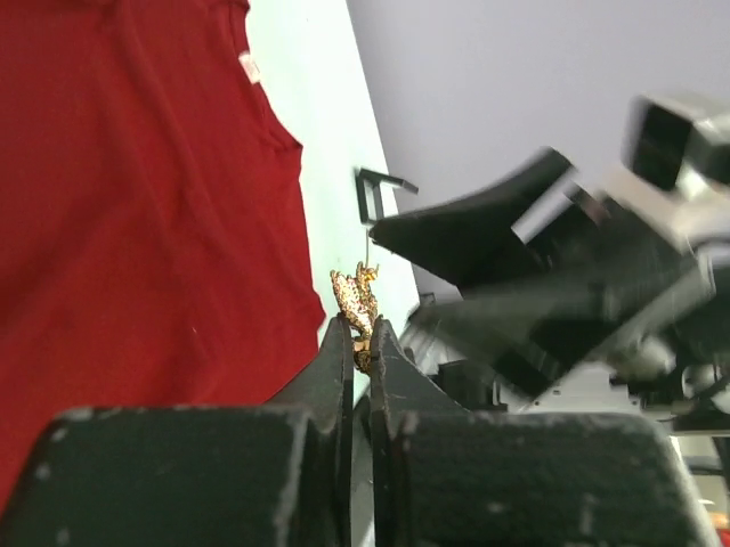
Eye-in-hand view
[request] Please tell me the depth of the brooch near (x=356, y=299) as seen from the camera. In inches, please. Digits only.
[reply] 5.8
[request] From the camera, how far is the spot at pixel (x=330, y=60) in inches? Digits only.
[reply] 24.2
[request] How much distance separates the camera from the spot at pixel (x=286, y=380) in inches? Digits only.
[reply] 16.1
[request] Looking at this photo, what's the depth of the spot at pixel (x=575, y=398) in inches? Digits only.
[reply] 20.9
